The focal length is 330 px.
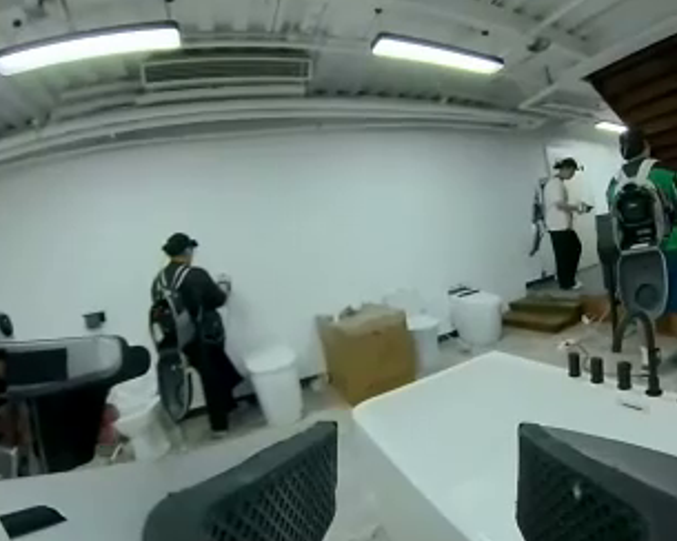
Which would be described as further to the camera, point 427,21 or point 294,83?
point 294,83

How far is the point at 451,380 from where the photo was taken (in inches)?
50.08

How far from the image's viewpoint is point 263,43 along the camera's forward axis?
2.08 meters

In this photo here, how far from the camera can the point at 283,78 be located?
2.52 meters

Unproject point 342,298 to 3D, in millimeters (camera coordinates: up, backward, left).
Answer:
(-279, -3389, -40)

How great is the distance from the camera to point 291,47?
236.6 cm

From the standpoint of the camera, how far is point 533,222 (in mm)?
4143

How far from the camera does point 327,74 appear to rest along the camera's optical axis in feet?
9.86

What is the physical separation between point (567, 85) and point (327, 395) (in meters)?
4.11

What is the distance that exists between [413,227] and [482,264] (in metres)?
1.07

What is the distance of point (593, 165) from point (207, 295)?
618.7cm

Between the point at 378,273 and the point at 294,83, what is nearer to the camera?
the point at 294,83

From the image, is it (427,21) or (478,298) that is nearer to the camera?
(427,21)

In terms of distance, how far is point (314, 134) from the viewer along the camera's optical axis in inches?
132.54

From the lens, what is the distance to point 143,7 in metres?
1.75

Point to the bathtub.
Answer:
(669, 446)

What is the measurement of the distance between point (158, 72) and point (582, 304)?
4468 mm

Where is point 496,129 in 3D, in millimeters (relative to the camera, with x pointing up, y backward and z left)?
(1958, -4008, -2089)
